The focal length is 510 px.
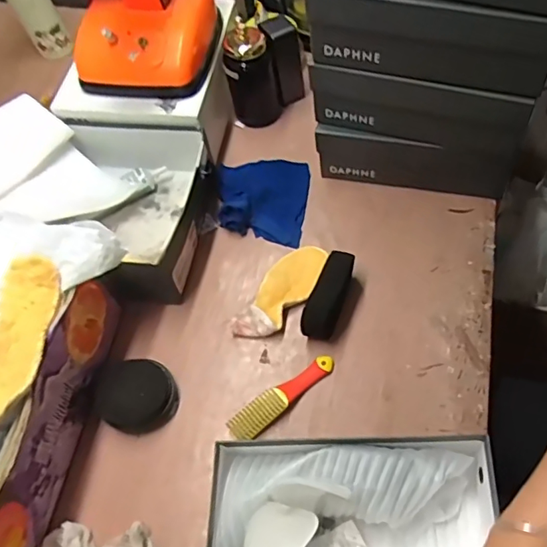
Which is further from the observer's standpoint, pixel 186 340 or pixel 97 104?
pixel 97 104

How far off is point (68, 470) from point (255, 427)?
0.742ft

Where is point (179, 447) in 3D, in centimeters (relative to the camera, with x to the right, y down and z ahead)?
(-11.4, 22.3, 64.9)

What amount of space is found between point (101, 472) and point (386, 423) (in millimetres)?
354

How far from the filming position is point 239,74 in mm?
869

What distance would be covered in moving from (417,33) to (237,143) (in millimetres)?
394

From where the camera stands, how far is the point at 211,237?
82.4 centimetres

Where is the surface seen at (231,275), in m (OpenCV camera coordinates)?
(-0.056, 0.008, 0.785)

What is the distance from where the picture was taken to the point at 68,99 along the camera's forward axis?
852 mm

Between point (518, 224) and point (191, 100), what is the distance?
2.411ft

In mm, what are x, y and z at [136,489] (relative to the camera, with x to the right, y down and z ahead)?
(-161, 265, 625)

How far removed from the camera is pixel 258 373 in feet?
2.253

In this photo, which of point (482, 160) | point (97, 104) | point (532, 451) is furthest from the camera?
point (97, 104)

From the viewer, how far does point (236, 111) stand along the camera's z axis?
93.2 centimetres

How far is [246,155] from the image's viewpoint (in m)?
0.936

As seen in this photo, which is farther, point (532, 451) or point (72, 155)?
point (72, 155)

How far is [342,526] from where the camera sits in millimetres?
542

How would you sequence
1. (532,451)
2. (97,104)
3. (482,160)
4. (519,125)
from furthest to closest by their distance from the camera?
(97,104)
(482,160)
(519,125)
(532,451)

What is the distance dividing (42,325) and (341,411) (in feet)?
1.171

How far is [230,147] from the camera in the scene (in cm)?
93.8

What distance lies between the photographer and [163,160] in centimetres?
89.2

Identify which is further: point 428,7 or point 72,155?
point 72,155

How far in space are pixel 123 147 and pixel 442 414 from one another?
2.078ft
